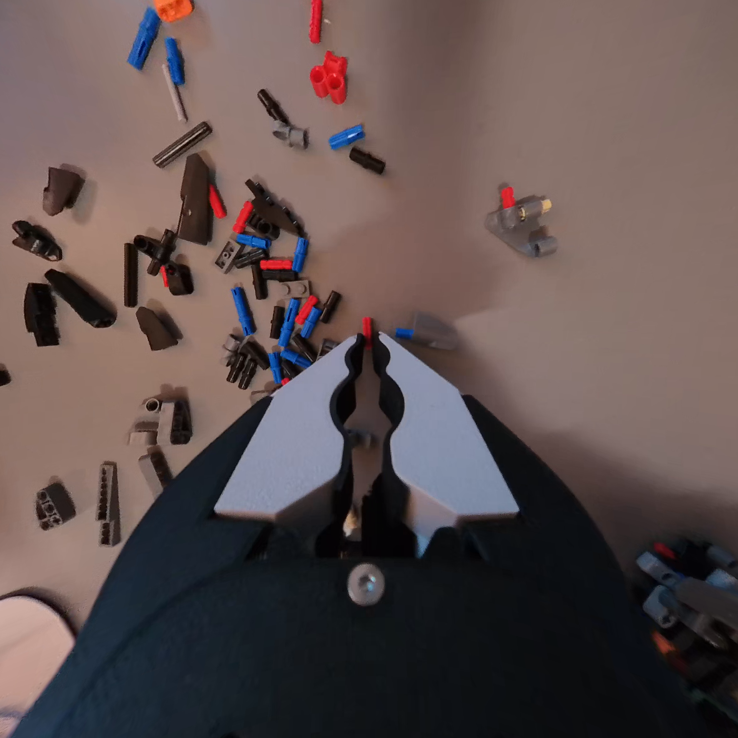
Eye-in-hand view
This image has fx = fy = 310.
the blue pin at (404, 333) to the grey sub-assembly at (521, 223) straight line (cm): 7
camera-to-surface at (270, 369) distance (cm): 16
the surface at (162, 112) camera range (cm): 15
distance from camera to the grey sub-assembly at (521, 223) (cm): 14
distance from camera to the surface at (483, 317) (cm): 15
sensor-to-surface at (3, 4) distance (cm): 15
